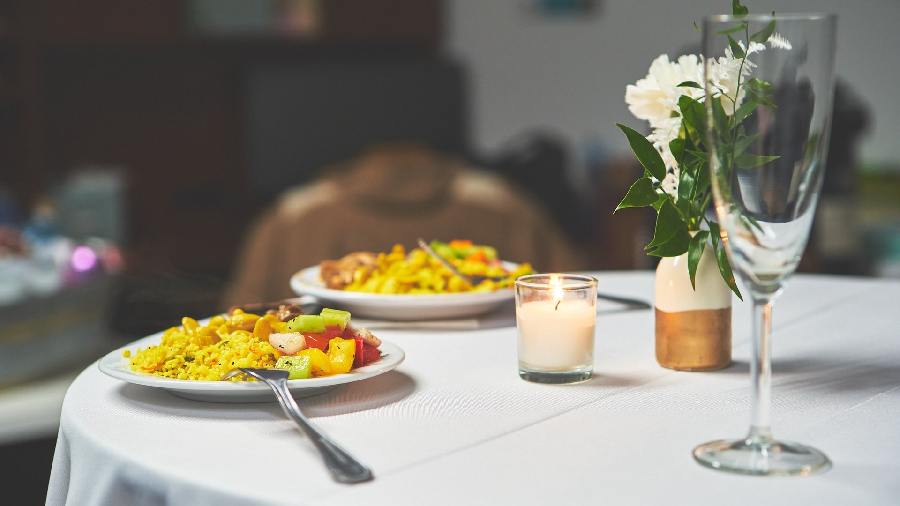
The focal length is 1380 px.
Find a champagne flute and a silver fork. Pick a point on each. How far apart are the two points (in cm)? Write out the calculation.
Champagne flute: pixel (766, 186), depth ~ 76.6 cm
Silver fork: pixel (318, 437), depth ~ 81.8 cm
Gap in the image plane ~ 29.3 cm
Depth gap = 81.8 - 76.6 = 5.2 cm
Distance = sqrt(gap in the image plane**2 + depth gap**2) = sqrt(29.3**2 + 5.2**2) = 29.8 cm
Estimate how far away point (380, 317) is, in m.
1.207
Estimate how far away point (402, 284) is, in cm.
118.8
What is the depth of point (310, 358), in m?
0.921
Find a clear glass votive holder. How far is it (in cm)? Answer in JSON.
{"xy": [555, 327], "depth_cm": 96.4}
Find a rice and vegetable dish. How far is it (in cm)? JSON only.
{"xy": [258, 346], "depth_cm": 93.8}
